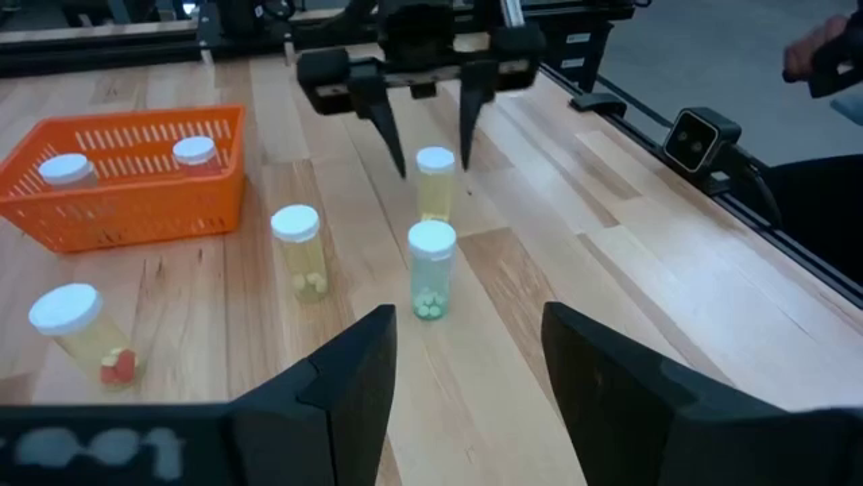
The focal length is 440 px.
From the camera's view, to which side is the pill bottle near [70, 317] displaced from the gripper, left or right?
left
Which way should the orange basket near [149, 204] slide to reach the nearer side edge of the photo, left or right?
left
